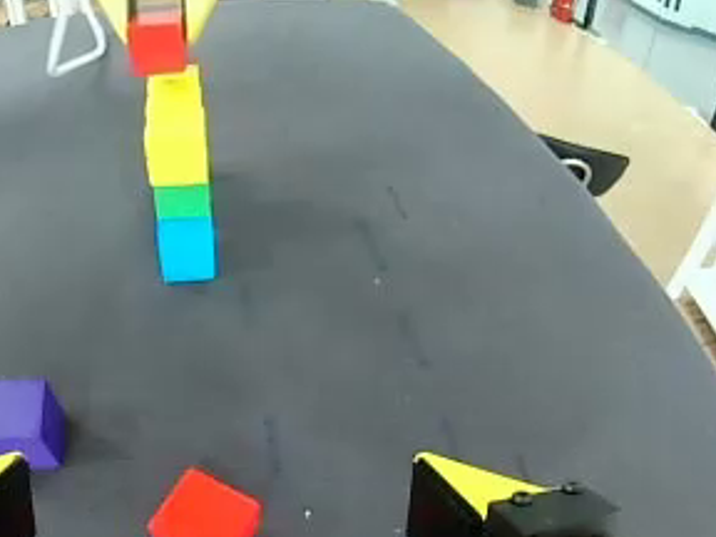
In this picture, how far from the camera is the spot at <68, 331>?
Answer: 24.8 cm
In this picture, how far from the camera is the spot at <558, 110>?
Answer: 248.7 cm
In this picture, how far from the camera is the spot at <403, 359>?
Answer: 27.0 cm
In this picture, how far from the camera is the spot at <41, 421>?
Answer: 17.9 cm
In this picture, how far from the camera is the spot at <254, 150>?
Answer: 39.7 cm
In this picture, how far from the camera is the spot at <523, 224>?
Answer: 37.0 cm
